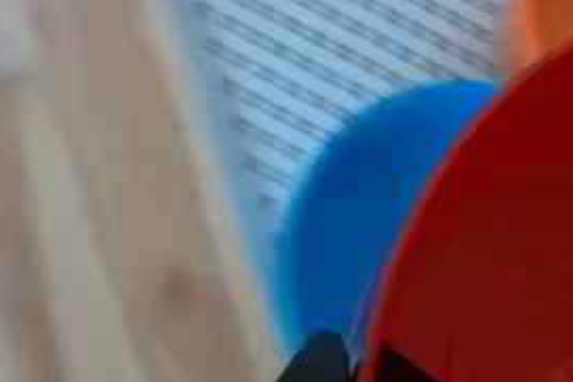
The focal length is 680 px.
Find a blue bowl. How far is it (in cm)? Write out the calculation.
Pixel: (344, 209)
Endpoints: (291, 336), (424, 85)
Size in pixels = √((424 − 291)² + (336 − 85)²) = 284 px
Physical size ≈ 9.0 cm
Depth = focal length × physical size ÷ size in pixels = 680 × 9.0 ÷ 284 = 21.5 cm
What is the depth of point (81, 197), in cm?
26.3
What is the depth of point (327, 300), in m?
0.23
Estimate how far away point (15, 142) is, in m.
0.26
